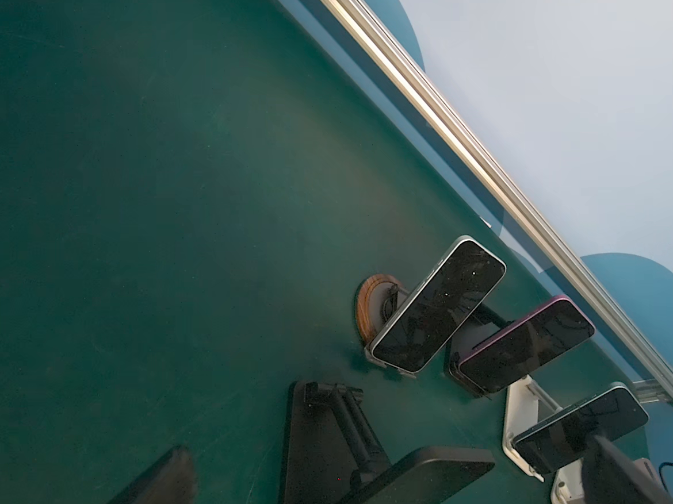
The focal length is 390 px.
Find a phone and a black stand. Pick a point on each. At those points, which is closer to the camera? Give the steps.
Phone: pixel (466, 273), depth ≈ 35.5 cm
Black stand: pixel (351, 498), depth ≈ 22.8 cm
Compare the depths: 22.8 < 35.5
Closer: black stand
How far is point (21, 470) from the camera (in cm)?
20.3
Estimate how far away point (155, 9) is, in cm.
36.7
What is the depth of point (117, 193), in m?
0.28
